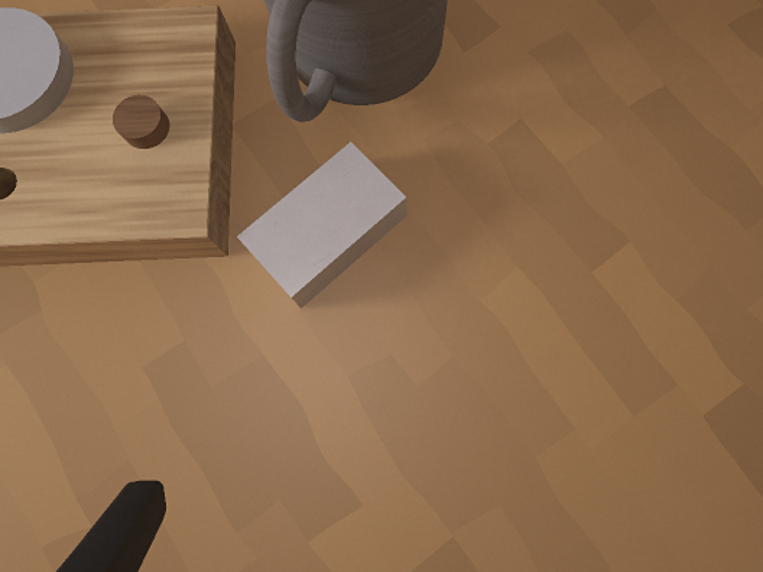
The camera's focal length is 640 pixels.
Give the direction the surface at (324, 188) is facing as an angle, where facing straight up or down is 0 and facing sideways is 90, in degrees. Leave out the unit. 0
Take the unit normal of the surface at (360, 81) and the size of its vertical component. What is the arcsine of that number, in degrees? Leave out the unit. 2
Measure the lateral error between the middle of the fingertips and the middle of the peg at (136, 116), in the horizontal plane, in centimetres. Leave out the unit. 17.6
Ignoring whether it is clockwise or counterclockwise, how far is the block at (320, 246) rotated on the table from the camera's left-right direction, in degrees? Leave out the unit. 42
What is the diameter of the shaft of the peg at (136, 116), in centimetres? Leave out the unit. 1.9
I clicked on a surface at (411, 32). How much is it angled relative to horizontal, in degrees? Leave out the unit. 89
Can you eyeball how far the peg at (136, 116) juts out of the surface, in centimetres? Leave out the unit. 1.0
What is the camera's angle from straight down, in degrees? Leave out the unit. 14
